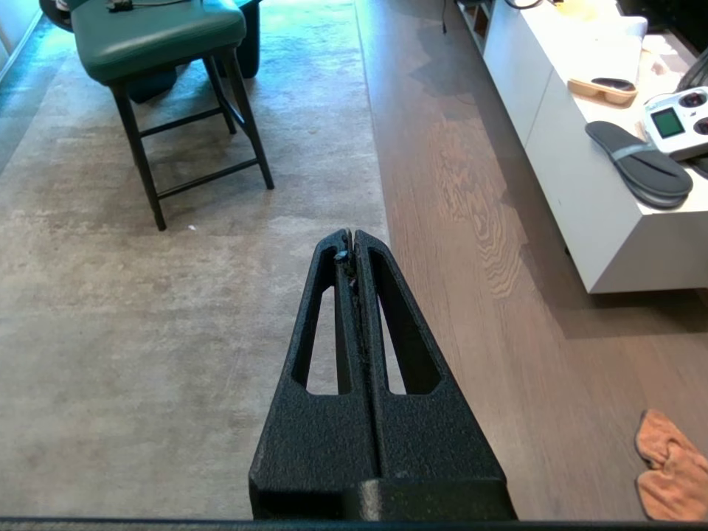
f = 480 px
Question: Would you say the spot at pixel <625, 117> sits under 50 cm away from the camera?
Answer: nope

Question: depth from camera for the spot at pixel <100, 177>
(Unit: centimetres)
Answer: 168.3 cm

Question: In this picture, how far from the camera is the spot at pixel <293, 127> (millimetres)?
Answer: 1876 mm

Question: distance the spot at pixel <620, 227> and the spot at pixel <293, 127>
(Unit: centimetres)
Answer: 122.0 cm

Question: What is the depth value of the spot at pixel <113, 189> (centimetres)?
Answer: 164.7 cm

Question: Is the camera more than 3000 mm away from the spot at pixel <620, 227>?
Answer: nope

